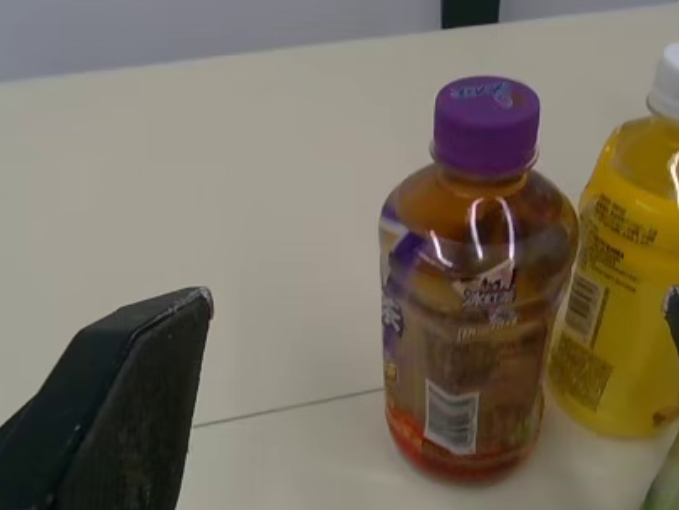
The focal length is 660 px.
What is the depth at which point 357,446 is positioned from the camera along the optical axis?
0.934 ft

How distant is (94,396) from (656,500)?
0.678ft

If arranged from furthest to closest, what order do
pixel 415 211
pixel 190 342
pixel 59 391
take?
pixel 415 211 > pixel 190 342 > pixel 59 391

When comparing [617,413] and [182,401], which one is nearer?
[182,401]

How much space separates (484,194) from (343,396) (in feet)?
0.465

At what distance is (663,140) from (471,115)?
7.0 centimetres

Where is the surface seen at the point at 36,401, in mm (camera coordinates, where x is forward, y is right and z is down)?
(67, -30, 15)

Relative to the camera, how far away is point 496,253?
191mm

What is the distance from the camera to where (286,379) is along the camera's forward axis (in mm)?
310

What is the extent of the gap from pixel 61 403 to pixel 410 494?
22.3cm

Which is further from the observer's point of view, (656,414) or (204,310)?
(656,414)

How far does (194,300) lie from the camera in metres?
0.095

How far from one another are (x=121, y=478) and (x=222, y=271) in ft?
1.004

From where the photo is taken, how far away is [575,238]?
0.686 ft

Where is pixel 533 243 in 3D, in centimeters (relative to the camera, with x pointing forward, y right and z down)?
(19.3, 5.8, -0.3)

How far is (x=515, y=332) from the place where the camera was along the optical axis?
0.206 m

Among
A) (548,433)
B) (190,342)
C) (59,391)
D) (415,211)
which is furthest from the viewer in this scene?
(548,433)

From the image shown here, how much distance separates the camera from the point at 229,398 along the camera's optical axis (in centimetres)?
30.6

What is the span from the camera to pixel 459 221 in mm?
194

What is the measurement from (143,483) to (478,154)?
0.429 ft

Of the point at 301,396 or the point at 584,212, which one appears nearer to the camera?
the point at 584,212

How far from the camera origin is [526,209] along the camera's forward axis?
0.195m

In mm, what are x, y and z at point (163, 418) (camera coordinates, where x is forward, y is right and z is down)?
(82, -21, 20)
